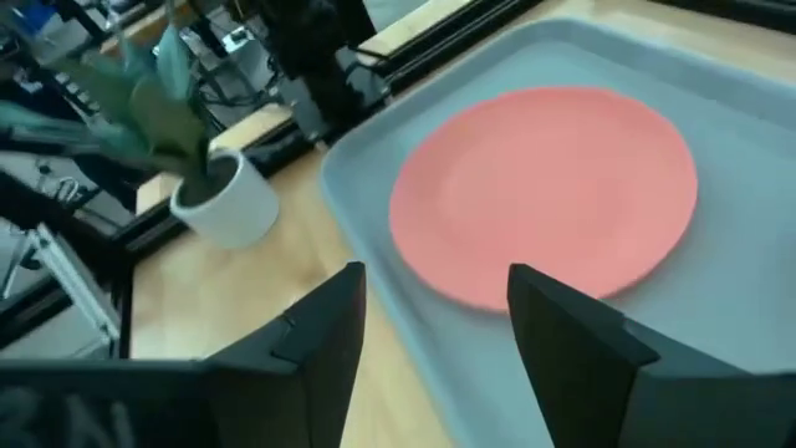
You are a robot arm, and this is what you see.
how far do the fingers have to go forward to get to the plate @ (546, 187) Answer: approx. 254 mm
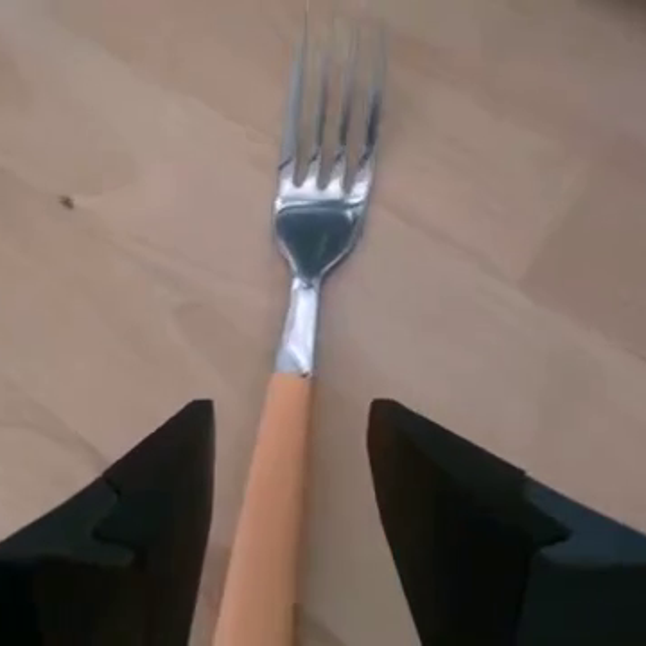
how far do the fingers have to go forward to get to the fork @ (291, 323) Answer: approx. 45 mm
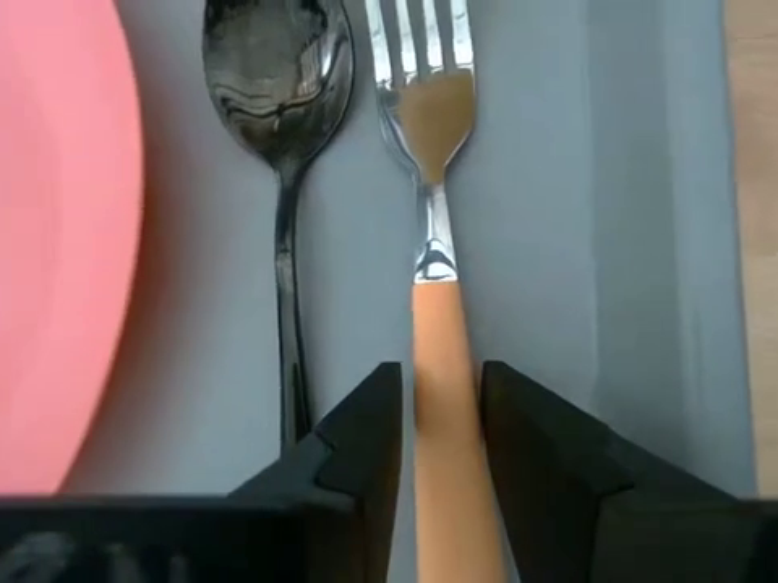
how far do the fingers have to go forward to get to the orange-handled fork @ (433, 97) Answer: approx. 34 mm
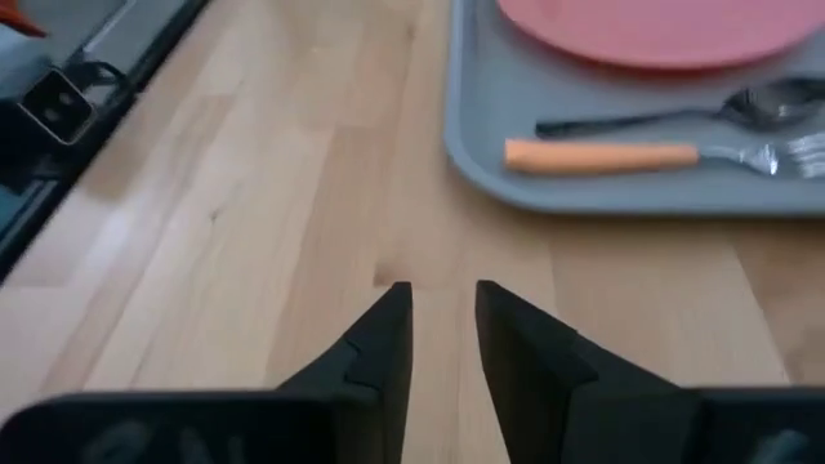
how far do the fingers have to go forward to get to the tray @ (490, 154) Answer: approx. 184 mm
